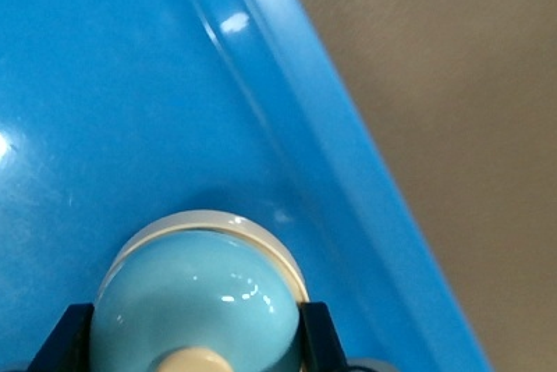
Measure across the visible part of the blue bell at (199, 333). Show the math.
Actual size ≈ 5.3 cm
Endpoints: (92, 324), (298, 343)
Size in the image = sqrt((298 - 92)^2 + (343 - 324)^2) = 207 px
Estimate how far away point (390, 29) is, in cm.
18.4
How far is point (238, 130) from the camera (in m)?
0.182
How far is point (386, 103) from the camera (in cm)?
18.6
